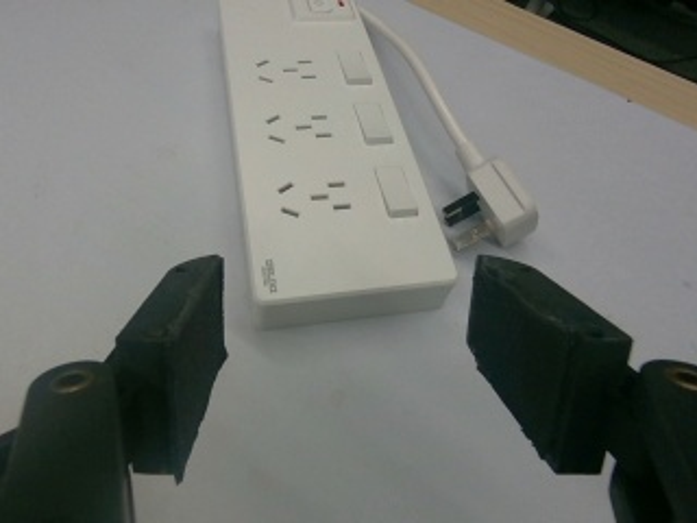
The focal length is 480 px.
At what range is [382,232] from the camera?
0.677 ft

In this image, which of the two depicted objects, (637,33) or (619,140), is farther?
(637,33)

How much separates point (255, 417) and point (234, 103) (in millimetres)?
152

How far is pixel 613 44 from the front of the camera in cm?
152.4

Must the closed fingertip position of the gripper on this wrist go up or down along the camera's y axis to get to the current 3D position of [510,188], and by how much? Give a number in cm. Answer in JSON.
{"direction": "up", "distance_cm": 3.9}

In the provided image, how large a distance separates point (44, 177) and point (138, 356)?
0.21m

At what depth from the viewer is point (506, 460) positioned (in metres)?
0.19

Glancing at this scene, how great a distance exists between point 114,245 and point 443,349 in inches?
6.15

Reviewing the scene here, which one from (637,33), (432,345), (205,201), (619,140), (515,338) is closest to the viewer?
(515,338)

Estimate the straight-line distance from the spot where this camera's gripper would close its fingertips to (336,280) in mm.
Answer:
78

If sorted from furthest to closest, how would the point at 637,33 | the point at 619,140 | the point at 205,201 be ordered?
the point at 637,33 > the point at 619,140 > the point at 205,201

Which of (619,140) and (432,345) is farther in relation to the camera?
(619,140)

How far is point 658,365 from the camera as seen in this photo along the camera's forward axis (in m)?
0.07

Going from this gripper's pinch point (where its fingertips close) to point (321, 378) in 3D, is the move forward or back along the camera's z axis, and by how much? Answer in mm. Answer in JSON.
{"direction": "forward", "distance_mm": 82}

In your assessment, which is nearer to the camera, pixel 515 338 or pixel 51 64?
pixel 515 338

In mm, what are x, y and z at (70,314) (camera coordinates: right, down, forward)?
(-118, 23, 190)

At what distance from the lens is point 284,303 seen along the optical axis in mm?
184

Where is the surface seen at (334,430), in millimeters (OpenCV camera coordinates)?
(-6, 66, 185)

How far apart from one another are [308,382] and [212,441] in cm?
4.3

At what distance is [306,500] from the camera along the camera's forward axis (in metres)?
0.17

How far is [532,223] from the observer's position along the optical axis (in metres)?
0.22

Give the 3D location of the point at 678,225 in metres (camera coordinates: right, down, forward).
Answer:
(0.177, -0.019, 0.272)

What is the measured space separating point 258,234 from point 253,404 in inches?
2.71

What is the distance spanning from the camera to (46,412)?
5.7 centimetres

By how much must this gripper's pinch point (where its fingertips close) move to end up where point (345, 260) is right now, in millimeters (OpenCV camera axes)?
(0, -7, 83)

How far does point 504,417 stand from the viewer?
0.655 feet

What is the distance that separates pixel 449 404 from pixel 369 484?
0.05 meters
